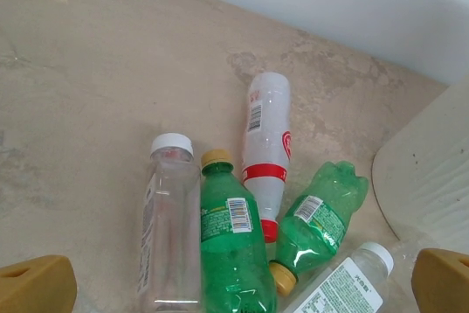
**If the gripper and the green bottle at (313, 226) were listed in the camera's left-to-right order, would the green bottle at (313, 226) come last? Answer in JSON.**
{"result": "yes"}

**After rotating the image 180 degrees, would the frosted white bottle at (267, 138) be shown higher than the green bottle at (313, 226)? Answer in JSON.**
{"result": "no"}

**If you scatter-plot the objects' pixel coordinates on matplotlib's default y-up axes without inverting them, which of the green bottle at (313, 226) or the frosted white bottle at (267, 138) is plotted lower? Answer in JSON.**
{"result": "the frosted white bottle"}

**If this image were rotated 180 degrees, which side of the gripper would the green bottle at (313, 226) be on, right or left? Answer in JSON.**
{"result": "left"}

